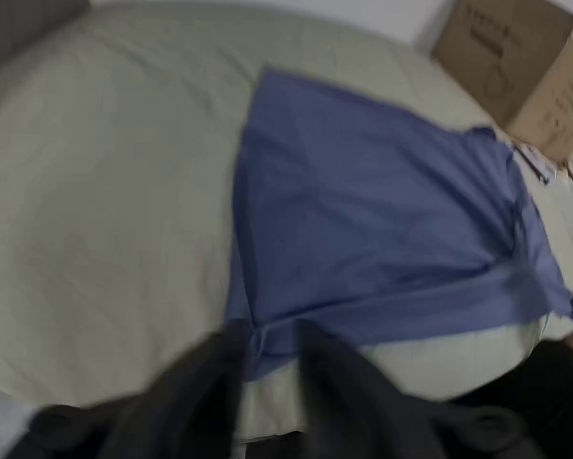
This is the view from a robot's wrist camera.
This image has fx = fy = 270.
Between the spot at pixel (450, 347) and the spot at pixel (450, 2), the one lying at greater depth is the spot at pixel (450, 2).
The spot at pixel (187, 16) is at a depth of 576 millimetres.
The spot at pixel (76, 194) and the spot at pixel (457, 358) are 437 millimetres apart.
The spot at pixel (282, 327) has a depth from the camera of 207 millimetres.
